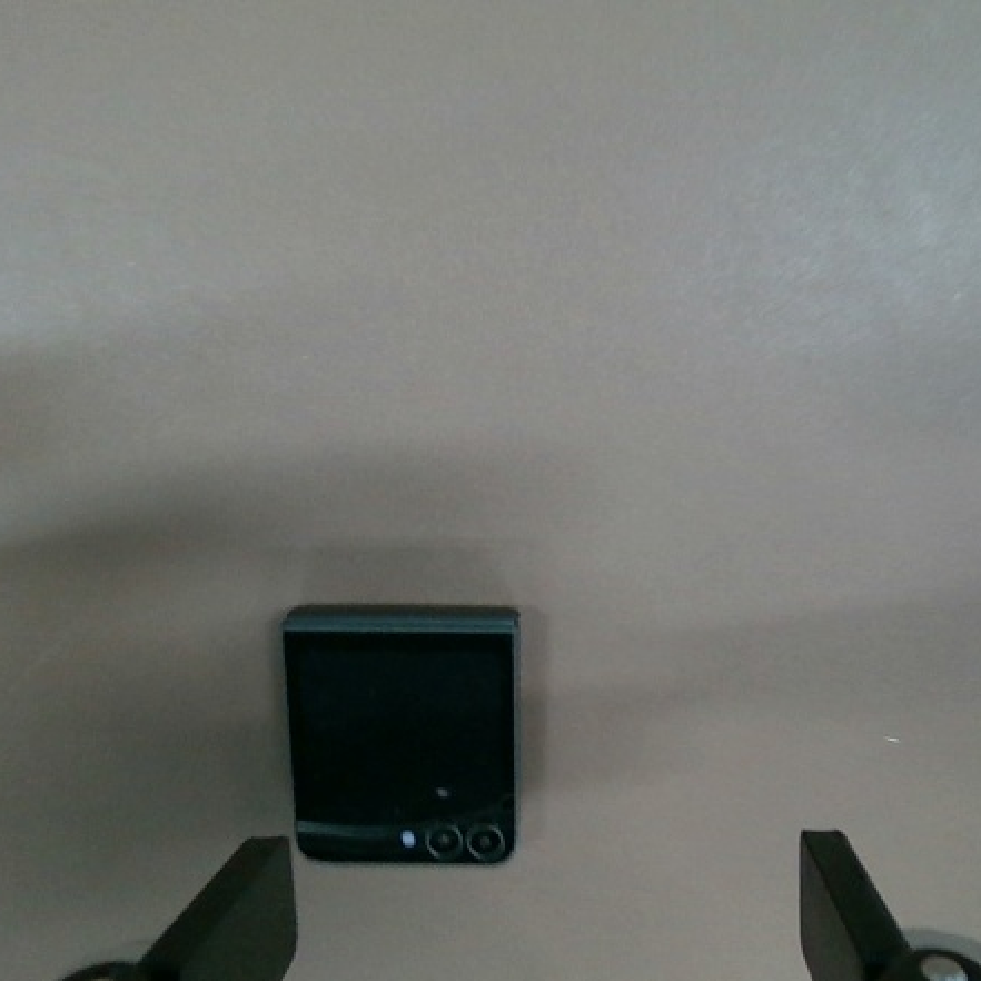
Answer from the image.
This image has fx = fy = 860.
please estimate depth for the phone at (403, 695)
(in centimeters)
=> Roughly 26.3 cm.
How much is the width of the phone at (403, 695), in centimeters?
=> 7.0 cm, roughly.
